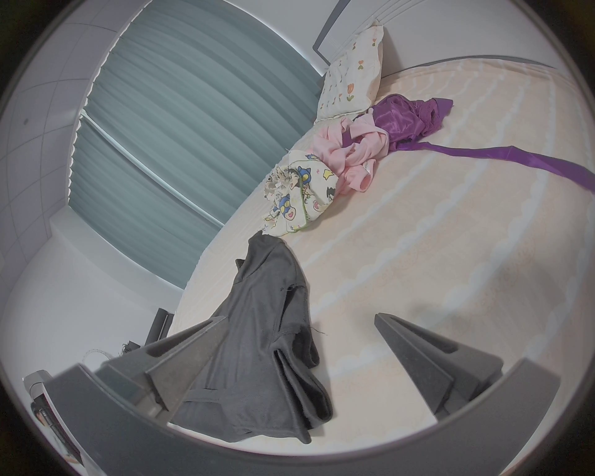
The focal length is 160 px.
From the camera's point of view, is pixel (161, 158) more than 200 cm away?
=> No
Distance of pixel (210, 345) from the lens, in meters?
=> 0.067 m
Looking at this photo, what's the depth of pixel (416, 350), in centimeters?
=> 4.9 cm
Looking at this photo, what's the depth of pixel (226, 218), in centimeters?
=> 170.2 cm
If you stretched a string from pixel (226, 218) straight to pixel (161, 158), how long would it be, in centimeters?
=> 94.6 cm
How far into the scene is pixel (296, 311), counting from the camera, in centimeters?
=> 20.7 cm
